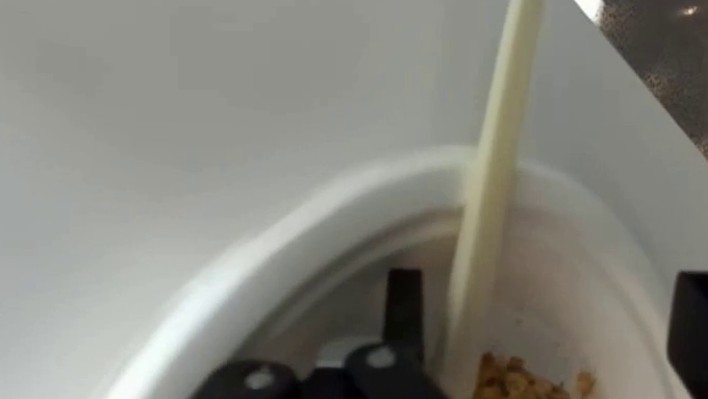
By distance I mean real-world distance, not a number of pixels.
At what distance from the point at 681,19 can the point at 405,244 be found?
200.1cm

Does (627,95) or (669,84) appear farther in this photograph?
(669,84)

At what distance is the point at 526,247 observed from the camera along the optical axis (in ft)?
0.61

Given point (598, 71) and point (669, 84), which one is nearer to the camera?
point (598, 71)

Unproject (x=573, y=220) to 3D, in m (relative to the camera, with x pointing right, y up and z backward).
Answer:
(0.057, -0.005, -0.193)

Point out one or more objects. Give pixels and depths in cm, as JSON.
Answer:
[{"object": "plate", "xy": [362, 205], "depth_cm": 16.1}, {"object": "fork", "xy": [491, 180], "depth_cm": 17.4}]

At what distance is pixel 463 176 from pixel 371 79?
31 millimetres

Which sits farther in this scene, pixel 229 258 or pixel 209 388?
pixel 229 258

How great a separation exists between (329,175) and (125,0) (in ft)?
0.17

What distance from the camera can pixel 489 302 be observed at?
0.567ft

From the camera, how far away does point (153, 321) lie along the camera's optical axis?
137 millimetres

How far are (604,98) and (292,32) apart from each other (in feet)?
0.38

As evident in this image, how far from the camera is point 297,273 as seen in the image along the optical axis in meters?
0.15

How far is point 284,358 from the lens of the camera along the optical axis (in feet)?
0.49

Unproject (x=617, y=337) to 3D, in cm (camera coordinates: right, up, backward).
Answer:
(7.4, -3.8, -20.7)

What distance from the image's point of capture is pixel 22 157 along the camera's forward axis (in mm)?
125

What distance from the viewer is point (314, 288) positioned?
0.15 m

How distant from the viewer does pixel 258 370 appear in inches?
4.61
